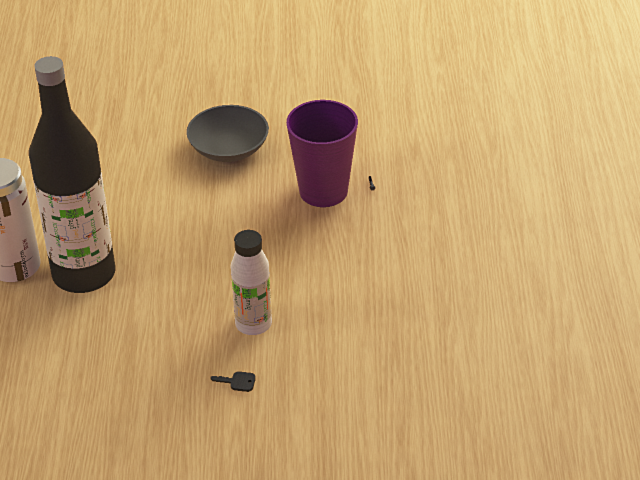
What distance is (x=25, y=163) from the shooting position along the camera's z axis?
196.3 cm

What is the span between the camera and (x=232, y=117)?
78.68 inches

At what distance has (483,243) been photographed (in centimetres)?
183.6

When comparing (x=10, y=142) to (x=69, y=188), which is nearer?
(x=69, y=188)

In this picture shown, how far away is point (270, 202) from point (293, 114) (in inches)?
4.66

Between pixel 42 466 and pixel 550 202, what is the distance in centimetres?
70.5

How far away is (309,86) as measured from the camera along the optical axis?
207.3 cm

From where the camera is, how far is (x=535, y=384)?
5.472 ft

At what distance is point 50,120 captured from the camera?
5.384 feet

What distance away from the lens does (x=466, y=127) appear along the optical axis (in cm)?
200.1

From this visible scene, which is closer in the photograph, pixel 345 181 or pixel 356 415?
pixel 356 415

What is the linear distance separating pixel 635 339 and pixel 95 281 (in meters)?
0.623

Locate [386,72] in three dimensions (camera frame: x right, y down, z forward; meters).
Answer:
(0.091, -0.230, 2.094)

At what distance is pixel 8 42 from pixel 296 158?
0.550 m

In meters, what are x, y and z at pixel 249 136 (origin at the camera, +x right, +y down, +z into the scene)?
(-0.092, -0.135, 1.986)

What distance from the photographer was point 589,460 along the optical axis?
1.589 m
